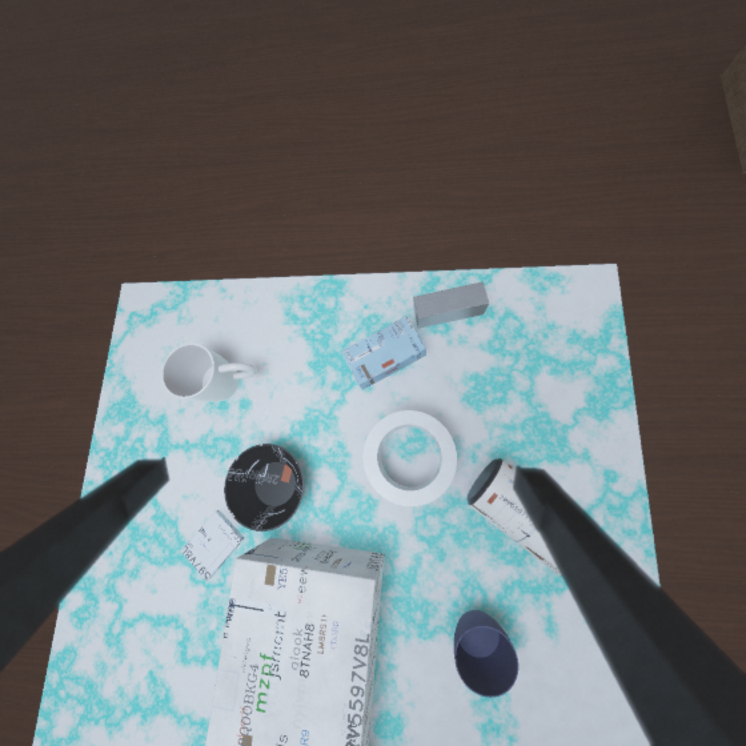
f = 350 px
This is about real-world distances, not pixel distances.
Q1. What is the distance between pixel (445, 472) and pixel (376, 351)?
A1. about 6.8 inches

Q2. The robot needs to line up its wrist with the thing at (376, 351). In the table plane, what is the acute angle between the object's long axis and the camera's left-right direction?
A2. about 28 degrees

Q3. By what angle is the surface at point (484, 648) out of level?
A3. about 1 degree

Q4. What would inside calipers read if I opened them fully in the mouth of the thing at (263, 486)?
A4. about 3.9 inches

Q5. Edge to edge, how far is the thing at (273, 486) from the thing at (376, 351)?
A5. about 4.7 inches

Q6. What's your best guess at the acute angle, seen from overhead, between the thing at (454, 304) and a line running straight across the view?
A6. about 10 degrees

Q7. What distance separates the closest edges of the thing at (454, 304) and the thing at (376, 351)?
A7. about 0.4 inches

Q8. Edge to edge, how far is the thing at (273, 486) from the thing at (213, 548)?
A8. about 1.5 inches

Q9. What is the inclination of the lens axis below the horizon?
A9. about 75 degrees

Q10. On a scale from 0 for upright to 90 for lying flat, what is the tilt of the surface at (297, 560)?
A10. about 0 degrees

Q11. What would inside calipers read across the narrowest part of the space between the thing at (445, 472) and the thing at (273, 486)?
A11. about 3.0 inches

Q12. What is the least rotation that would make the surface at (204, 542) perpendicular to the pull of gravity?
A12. about 0 degrees

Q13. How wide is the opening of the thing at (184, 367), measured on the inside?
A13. about 2.6 inches

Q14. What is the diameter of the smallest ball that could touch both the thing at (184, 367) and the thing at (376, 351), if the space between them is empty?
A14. about 4.6 inches

